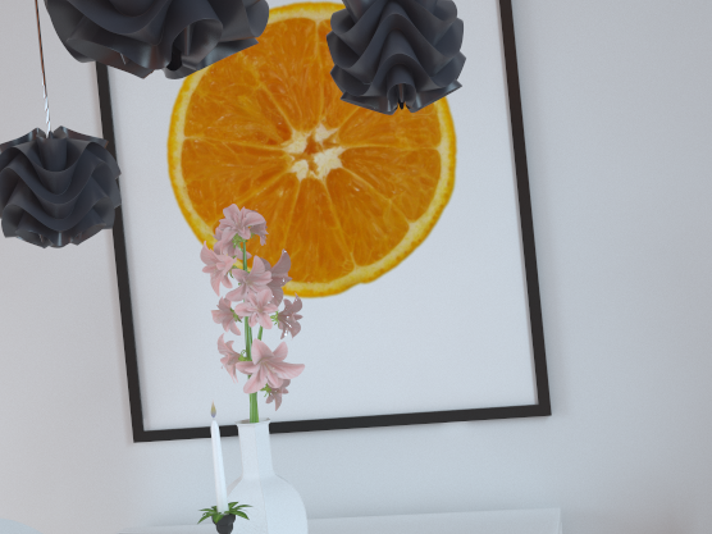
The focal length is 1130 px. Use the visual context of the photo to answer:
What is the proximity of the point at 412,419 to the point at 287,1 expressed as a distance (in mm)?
807

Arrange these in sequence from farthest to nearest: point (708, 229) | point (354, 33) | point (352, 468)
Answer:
point (352, 468), point (708, 229), point (354, 33)

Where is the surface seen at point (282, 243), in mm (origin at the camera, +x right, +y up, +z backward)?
(-138, 43, -2126)

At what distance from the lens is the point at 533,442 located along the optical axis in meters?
2.05

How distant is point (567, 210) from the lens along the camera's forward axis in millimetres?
2027

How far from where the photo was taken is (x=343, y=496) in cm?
212

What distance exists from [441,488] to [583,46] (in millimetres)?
836

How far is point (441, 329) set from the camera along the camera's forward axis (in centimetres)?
207

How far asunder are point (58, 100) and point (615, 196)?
1082 mm

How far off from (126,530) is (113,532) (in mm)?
76

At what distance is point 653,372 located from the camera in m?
2.00

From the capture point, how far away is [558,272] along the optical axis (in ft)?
6.67

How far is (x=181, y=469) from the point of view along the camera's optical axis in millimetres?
2190

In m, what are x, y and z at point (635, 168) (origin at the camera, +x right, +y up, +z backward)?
(0.49, 0.17, -2.00)

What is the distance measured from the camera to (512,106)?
203 centimetres

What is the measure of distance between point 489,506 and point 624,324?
1.34 feet

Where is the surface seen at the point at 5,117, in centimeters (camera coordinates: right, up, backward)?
(-70, 30, -225)

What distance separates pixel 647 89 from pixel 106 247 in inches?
41.5

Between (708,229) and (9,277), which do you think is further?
(9,277)

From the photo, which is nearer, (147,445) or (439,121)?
(439,121)

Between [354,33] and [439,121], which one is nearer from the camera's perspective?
[354,33]

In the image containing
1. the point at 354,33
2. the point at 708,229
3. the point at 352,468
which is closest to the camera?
the point at 354,33

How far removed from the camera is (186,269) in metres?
2.17
